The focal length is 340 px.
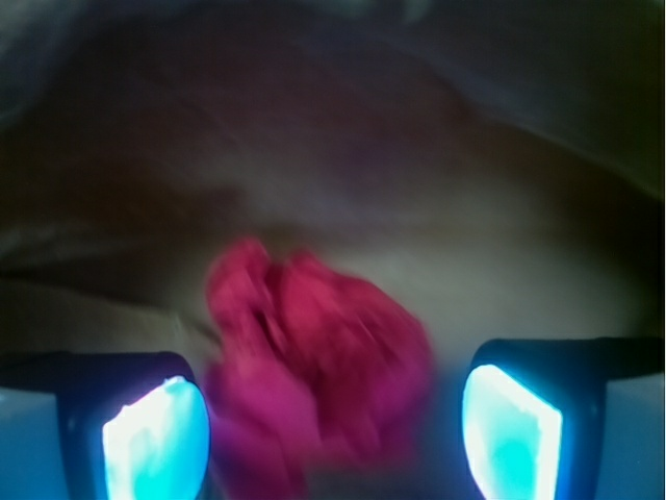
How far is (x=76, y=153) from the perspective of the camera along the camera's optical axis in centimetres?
11.3

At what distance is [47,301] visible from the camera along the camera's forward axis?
105mm

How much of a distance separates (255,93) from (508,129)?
83 millimetres

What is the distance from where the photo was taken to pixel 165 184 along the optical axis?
0.11m

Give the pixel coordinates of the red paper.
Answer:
(311, 355)

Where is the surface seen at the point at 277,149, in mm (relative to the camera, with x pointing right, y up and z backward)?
(-12, 34, -109)

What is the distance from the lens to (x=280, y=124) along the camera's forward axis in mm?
110

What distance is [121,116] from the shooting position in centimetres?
11.4

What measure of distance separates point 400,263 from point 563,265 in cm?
4.9

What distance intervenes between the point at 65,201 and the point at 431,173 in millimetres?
120

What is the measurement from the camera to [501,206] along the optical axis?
0.333 ft

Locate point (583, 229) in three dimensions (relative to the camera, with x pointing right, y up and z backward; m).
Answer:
(0.080, 0.008, -0.098)

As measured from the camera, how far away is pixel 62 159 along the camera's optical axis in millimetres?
113

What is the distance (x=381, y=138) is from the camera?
10.7cm
